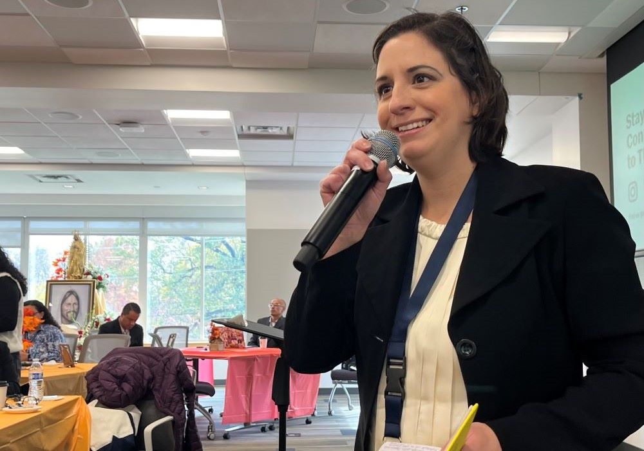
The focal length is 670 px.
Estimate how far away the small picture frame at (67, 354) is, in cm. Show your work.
Edges: (63, 344), (69, 367)
Actual size ≈ 22.0 cm
Apparent size = √((69 − 63)² + (367 − 344)²) = 24 px
Depth = focal length × actual size / apparent size = 670 × 22.0 / 24 = 614.2 cm
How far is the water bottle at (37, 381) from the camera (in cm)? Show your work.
Edges: (36, 359), (36, 401)
Actual size ≈ 22.0 cm
Apparent size = 401 − 359 = 42 px
Depth = focal length × actual size / apparent size = 670 × 22.0 / 42 = 351.0 cm
